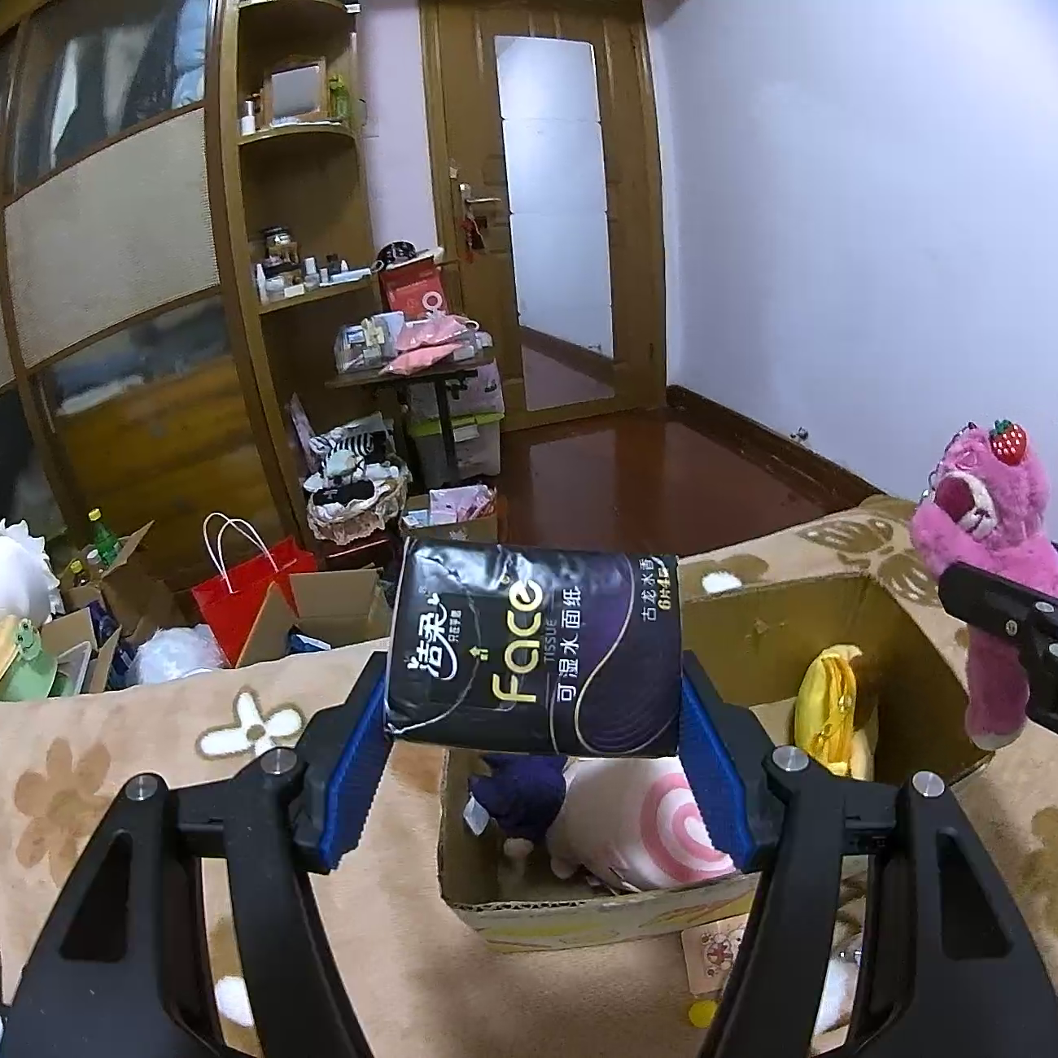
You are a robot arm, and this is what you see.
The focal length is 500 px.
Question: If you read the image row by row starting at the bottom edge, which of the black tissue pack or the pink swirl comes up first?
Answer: The pink swirl.

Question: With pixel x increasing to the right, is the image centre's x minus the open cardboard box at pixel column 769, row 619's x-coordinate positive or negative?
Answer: Negative.

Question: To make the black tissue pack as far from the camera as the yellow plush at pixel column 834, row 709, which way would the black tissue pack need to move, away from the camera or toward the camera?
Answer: Away from the camera.

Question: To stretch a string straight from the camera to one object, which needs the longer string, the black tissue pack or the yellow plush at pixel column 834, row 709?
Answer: The yellow plush.

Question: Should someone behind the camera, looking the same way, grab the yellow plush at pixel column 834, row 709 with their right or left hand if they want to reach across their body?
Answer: Left.

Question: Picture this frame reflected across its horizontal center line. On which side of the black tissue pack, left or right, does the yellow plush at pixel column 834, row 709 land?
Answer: Right.

